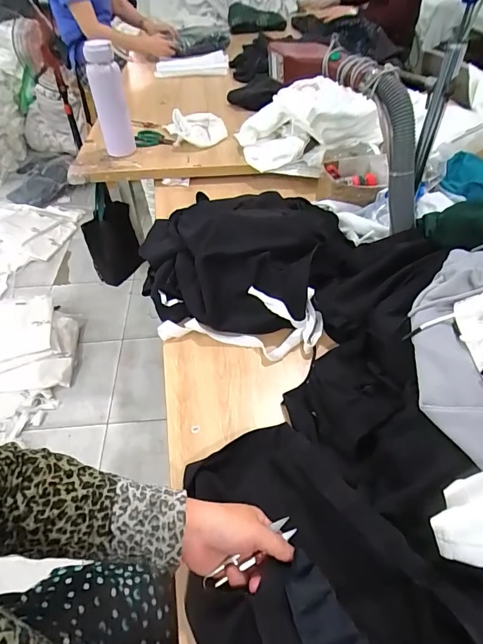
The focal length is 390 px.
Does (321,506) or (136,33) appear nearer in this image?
(321,506)

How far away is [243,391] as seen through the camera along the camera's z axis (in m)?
0.595

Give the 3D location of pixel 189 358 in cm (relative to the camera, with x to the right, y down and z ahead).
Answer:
(-8.6, 5.9, 62.8)

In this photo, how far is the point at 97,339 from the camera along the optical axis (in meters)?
1.623

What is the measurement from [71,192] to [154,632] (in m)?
2.321

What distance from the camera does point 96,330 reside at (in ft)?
5.404

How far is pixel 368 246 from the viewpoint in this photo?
2.304 ft

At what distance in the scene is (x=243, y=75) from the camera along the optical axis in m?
1.634

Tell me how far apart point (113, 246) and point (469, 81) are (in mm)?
1343

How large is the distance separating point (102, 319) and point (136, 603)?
1346 mm

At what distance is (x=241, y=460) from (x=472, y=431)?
27.3 centimetres

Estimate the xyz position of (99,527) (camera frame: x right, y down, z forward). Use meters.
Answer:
(-0.131, 0.190, 0.356)

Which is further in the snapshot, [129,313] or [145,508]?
[129,313]

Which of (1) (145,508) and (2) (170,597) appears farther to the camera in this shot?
(2) (170,597)

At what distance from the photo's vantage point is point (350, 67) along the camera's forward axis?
66.4 cm

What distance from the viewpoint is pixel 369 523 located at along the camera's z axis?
411 mm

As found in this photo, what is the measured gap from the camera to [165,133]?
1.146m

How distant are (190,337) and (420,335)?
0.356 m

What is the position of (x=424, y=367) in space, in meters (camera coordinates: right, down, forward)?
(0.218, 0.054, 0.460)

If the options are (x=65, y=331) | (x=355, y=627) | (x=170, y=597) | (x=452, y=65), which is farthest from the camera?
(x=65, y=331)

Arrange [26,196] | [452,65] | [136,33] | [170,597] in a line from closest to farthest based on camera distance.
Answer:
[170,597]
[452,65]
[136,33]
[26,196]

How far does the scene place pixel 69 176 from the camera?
3.158 feet

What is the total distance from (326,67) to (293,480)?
0.745 meters
